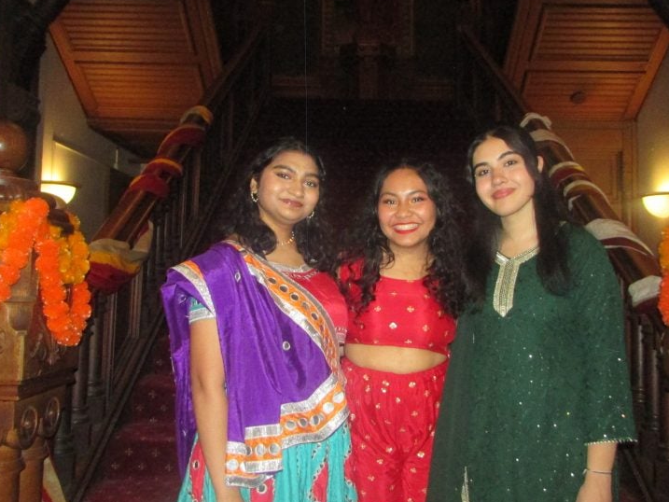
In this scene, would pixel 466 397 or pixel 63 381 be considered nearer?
pixel 466 397

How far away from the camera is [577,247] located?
4.21 ft

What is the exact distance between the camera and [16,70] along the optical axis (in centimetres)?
415

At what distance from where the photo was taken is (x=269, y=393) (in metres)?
1.32

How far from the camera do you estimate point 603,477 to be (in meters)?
1.19

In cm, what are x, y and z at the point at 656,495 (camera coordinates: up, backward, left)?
(-81, -188, -107)

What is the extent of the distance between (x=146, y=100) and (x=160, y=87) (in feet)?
0.81

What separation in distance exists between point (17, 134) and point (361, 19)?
6.14 m

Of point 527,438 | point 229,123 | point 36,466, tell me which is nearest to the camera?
point 527,438

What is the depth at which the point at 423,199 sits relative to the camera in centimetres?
159

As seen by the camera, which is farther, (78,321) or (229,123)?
(229,123)

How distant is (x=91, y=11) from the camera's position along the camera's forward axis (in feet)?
17.5

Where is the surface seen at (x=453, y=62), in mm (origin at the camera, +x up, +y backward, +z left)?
(2477, -7491, -1570)

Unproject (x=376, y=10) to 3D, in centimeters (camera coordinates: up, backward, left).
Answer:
(291, -698, -52)

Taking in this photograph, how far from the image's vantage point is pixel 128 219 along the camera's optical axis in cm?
248

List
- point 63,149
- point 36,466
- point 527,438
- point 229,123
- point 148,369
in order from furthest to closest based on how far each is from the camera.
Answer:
1. point 63,149
2. point 229,123
3. point 148,369
4. point 36,466
5. point 527,438

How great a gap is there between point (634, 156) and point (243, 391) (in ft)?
19.1

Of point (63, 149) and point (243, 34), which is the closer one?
point (63, 149)

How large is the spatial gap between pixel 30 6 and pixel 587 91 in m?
4.94

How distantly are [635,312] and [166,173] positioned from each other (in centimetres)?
217

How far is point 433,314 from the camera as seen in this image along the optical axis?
1579 millimetres

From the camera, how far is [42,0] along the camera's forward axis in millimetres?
4195

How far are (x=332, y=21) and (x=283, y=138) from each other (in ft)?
21.5
